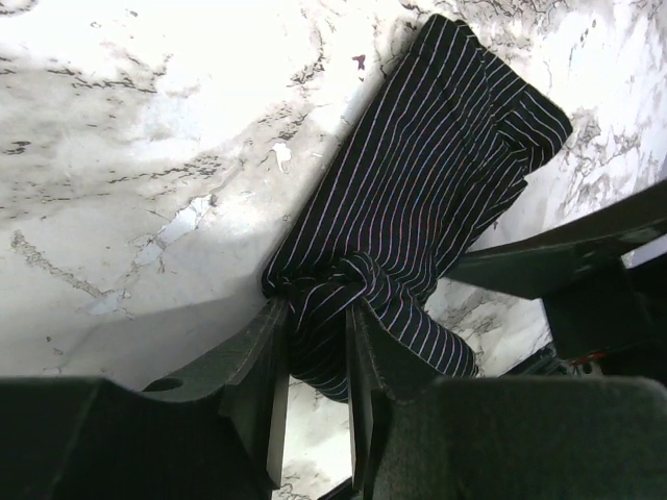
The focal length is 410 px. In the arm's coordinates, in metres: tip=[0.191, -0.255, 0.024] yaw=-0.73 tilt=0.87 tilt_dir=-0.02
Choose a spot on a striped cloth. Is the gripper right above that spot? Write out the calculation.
Striped cloth: at (434, 161)
Spot straight below the gripper: (318, 306)
Error right in the picture ≈ 0.067 m
Error up in the picture ≈ 0.047 m
Picture right, in the arm's axes = (cos(yaw), sin(yaw)) = (cos(-0.73), sin(-0.73)) = (0.745, -0.667)
Picture up, in the arm's axes = (-sin(yaw), cos(yaw)) = (0.667, 0.745)
Move = error right × picture right + error up × picture up = 0.067 × (0.745, -0.667) + 0.047 × (0.667, 0.745) = (0.081, -0.010) m
New position = tip + move = (0.191, -0.255) + (0.081, -0.010) = (0.272, -0.265) m
Length of the move = √(0.081² + (-0.010)²) = 0.082 m
Lined up (within 0.02 m)? 0.082 ≥ 0.02, so no
